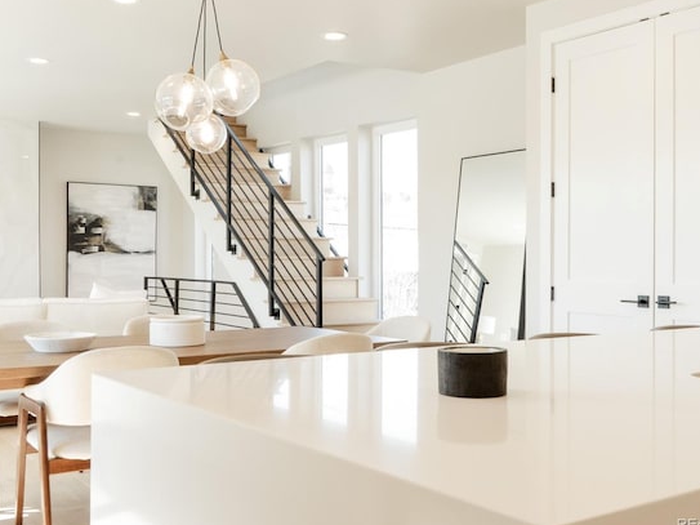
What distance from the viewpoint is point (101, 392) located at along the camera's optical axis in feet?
4.04

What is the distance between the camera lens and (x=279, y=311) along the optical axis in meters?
6.10

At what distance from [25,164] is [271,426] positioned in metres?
9.86

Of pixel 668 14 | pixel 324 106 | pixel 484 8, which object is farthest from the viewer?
pixel 324 106

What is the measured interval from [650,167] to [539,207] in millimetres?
784

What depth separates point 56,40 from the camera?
5.79m

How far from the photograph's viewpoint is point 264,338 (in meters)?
3.78

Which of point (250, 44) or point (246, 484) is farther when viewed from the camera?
point (250, 44)

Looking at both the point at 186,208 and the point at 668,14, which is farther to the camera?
the point at 186,208

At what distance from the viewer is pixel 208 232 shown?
23.7ft

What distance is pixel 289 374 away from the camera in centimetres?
128

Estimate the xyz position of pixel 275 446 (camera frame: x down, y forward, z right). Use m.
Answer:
(0.19, 0.83, -0.08)

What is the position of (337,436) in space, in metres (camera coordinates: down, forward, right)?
(0.18, 0.82, -0.01)

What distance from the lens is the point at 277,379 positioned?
1.22 meters

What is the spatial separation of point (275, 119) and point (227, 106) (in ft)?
17.7

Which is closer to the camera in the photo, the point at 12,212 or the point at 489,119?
the point at 489,119

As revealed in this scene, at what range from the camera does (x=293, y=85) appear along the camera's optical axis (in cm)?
865

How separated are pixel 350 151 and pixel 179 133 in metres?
1.85

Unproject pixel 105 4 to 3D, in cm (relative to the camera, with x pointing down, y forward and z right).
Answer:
(-160, 488, -152)

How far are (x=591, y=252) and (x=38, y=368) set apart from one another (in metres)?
3.02

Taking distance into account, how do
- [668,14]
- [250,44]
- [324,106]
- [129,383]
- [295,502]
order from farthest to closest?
[324,106], [250,44], [668,14], [129,383], [295,502]

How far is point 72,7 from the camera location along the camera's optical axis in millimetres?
4957

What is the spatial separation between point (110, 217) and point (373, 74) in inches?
192
